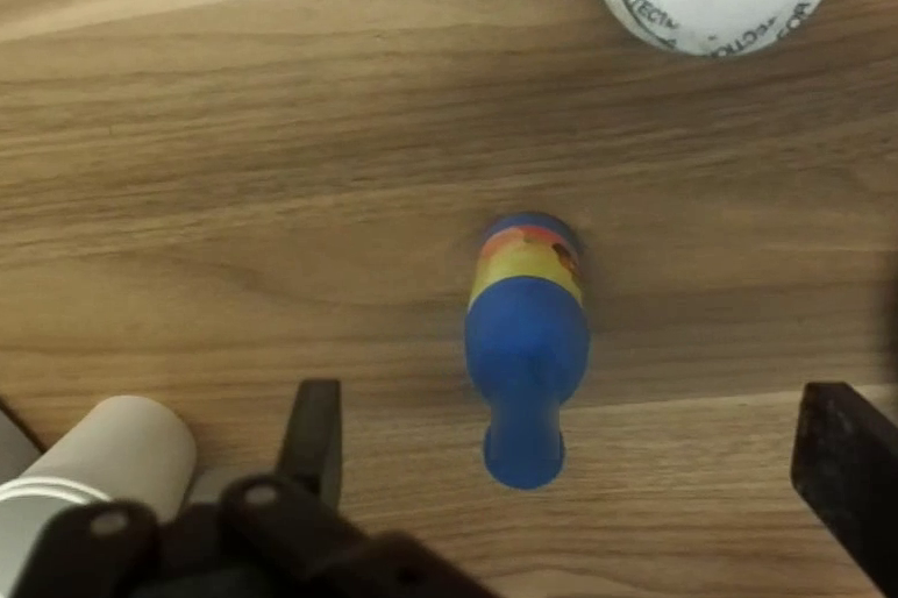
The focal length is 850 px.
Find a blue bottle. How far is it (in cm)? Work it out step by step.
Position in the image: (527, 335)
Edge pixels: (464, 357), (588, 346)
Size in pixels = √((588 − 464)² + (357 − 346)²) = 124 px
Actual size ≈ 3.1 cm
Distance from the camera = focal length × actual size / size in pixels = 850 × 3.1 / 124 = 21.2 cm
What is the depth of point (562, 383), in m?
0.201
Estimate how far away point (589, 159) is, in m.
0.261
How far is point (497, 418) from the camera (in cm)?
18.6
